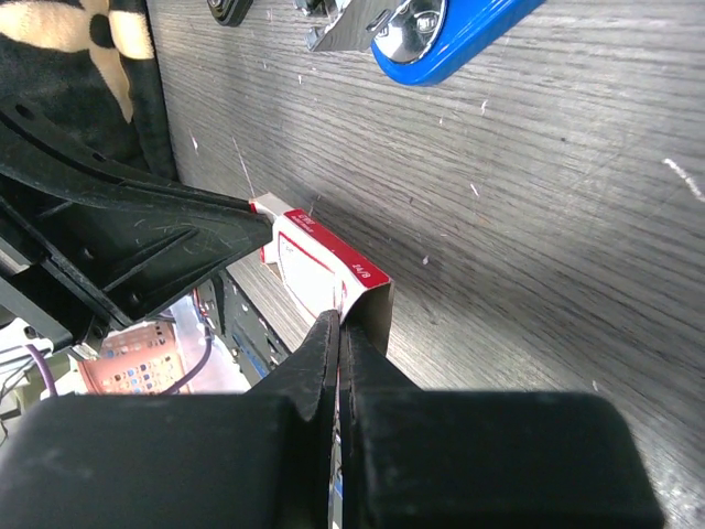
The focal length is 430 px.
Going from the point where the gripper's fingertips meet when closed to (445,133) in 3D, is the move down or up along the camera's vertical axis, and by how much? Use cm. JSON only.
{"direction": "up", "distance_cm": 5.6}

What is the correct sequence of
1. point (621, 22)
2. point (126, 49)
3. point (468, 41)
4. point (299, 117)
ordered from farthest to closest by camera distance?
point (126, 49), point (299, 117), point (468, 41), point (621, 22)

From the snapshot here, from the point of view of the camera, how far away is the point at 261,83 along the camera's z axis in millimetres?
212

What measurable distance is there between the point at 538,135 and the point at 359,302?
0.217ft

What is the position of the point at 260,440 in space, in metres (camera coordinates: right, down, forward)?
(-0.008, 0.016, 0.039)

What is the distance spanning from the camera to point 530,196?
10.4cm

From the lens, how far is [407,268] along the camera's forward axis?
15.4cm

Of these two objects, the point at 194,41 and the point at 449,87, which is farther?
the point at 194,41

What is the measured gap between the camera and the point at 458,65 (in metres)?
0.109

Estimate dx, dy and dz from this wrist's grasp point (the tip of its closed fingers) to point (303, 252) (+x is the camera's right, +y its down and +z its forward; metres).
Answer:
(-0.014, -0.024, 0.015)

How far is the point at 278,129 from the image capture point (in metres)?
0.211

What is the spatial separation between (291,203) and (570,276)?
5.87 inches

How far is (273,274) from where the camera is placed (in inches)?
10.91

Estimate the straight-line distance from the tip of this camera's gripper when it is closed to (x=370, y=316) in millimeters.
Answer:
18

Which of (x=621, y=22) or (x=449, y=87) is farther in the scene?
(x=449, y=87)

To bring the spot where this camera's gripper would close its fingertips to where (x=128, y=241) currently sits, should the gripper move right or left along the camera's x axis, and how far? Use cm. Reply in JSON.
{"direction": "left", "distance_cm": 9.5}

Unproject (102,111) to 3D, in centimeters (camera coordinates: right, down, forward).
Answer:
(-21.3, -13.8, 37.5)

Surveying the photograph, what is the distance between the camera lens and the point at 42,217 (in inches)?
6.67

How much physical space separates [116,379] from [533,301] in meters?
0.860

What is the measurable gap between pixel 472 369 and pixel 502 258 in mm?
42

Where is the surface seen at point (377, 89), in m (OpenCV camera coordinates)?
(0.010, -0.058, 0.140)

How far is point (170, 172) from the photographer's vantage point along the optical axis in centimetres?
42.9

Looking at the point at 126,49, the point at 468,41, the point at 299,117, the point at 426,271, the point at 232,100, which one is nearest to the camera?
the point at 468,41

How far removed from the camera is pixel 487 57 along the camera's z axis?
10.3 centimetres

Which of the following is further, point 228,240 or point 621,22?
point 228,240

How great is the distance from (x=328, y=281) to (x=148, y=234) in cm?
9.6

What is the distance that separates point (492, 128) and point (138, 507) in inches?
4.18
